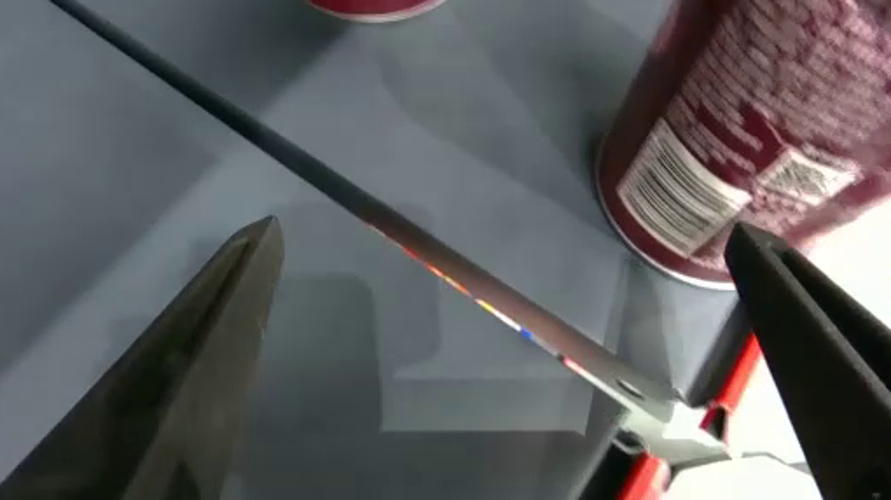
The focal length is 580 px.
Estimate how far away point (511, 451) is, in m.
0.140
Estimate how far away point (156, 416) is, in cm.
7.7
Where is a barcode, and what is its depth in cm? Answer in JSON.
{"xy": [678, 200], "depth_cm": 13.4}
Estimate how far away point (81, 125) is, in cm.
16.9
